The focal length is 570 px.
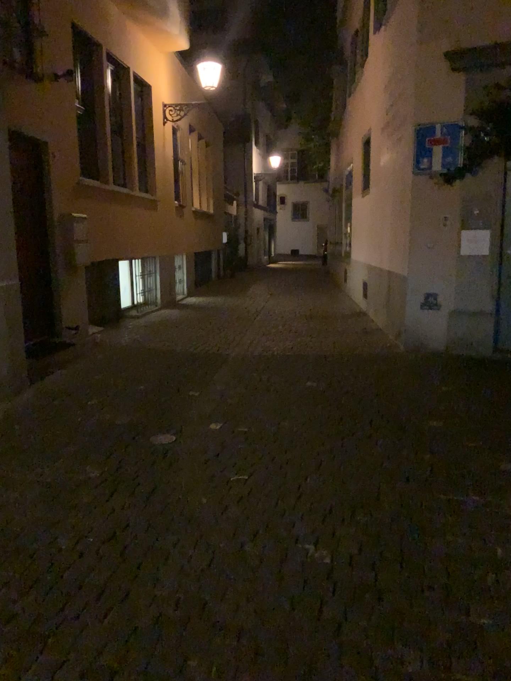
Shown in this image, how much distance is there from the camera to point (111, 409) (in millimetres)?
4691

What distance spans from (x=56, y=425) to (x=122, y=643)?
2.43 m

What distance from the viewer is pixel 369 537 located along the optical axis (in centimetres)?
284

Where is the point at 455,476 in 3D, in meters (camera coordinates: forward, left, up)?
(3.46, -1.23, -0.88)

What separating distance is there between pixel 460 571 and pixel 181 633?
127 cm

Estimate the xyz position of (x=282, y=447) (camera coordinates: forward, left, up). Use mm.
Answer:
(3988, -195, -802)

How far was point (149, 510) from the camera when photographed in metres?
3.09

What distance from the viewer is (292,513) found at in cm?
308

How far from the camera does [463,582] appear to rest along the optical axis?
8.11 feet

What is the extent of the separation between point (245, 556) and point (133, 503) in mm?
802

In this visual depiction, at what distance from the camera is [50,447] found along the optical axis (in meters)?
3.87

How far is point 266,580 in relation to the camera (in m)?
2.51

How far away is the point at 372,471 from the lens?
11.7 feet

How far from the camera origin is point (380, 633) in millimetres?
2193

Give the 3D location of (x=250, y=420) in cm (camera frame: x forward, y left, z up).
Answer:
(453, 3, -70)

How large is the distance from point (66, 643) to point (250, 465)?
5.77ft
